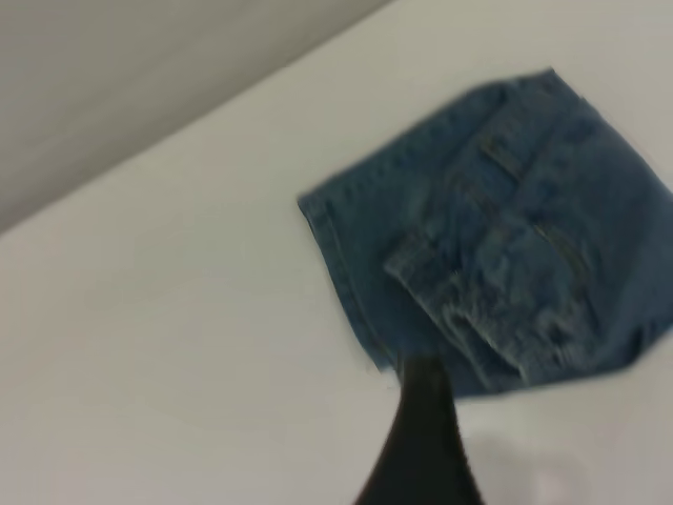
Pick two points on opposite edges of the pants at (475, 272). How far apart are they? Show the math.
Actual span: about 28.5 cm
Edge pixels: (361, 344), (648, 165)
Span in pixels = sqrt((648 - 361)^2 + (344 - 165)^2) = 338 px
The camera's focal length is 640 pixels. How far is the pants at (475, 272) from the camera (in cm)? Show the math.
Depth = focal length * actual span / span in pixels = 640 * 28.5 / 338 = 54.0 cm
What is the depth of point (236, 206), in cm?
62.8
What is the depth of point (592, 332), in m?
0.490
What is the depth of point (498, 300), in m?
0.510
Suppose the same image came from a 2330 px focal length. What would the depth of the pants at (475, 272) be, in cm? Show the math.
Depth = focal length * actual span / span in pixels = 2330 * 28.5 / 338 = 196.5 cm
